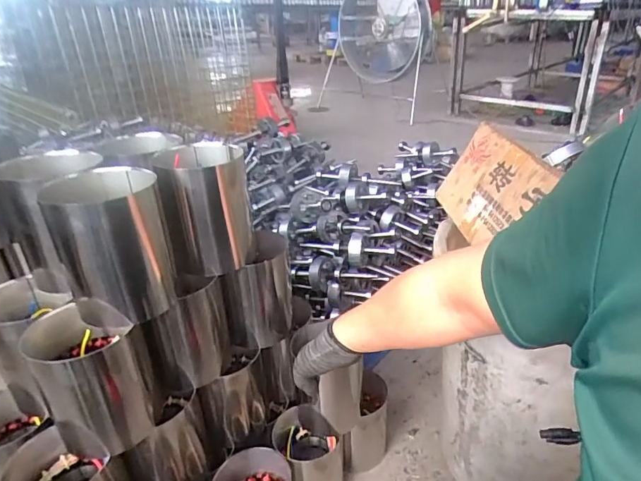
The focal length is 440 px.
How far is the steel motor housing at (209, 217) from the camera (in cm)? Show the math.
Endpoints: (193, 143), (225, 274)
Actual span ≈ 20.0 cm
Span in the image = sqrt((225 - 193)^2 + (274 - 143)^2) = 135 px
Depth = focal length * actual span / span in the image = 440 * 20.0 / 135 = 65.2 cm
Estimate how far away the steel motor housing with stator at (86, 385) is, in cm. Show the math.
Endpoints: (60, 306), (132, 448)
Actual span ≈ 20.3 cm
Span in the image = sqrt((132 - 60)^2 + (448 - 306)^2) = 159 px
Depth = focal length * actual span / span in the image = 440 * 20.3 / 159 = 56.2 cm
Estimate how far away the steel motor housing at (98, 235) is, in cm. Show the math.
Endpoints: (101, 167), (135, 324)
Actual span ≈ 20.0 cm
Span in the image = sqrt((135 - 101)^2 + (324 - 167)^2) = 161 px
Depth = focal length * actual span / span in the image = 440 * 20.0 / 161 = 54.7 cm
